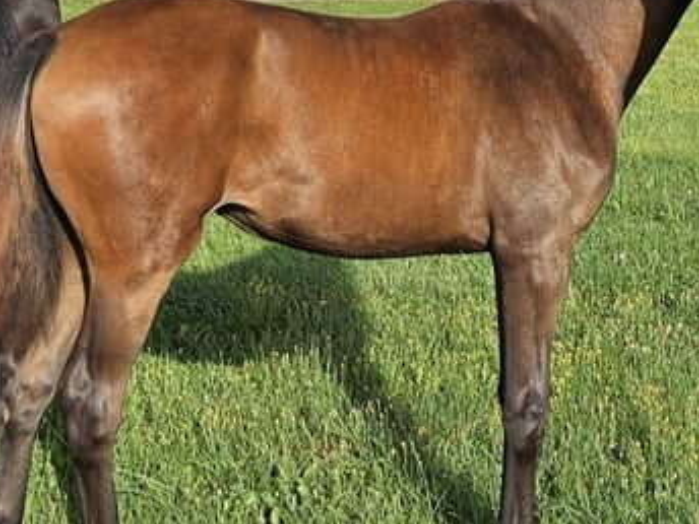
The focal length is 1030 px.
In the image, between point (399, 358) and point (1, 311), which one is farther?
point (399, 358)

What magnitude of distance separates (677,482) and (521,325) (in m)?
1.08

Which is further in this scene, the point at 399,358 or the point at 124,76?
the point at 399,358

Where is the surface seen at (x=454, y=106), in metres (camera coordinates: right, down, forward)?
(0.36, -0.54, 3.53)

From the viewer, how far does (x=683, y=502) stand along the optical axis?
392cm

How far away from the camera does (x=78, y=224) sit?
333 centimetres

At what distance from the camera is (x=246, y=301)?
651 centimetres

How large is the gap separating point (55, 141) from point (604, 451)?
2656 mm

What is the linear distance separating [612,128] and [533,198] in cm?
47

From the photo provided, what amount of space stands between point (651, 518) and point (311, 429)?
161cm

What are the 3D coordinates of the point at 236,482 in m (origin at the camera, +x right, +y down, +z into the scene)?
(-0.47, 0.92, 4.35)

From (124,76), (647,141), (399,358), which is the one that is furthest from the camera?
(647,141)

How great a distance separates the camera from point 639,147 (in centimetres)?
1158

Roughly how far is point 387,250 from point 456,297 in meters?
3.14

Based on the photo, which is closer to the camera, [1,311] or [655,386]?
[1,311]

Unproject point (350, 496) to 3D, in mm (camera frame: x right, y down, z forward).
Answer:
(6, 934, 4142)

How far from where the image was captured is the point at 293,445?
464 cm

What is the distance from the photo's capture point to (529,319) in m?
3.61

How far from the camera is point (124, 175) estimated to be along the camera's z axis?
3249mm

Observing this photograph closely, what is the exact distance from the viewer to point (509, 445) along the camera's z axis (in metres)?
3.66

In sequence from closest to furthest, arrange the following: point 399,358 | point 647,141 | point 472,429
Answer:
point 472,429 → point 399,358 → point 647,141

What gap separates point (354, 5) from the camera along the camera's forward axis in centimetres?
3012

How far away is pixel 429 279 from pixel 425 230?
11.8 ft
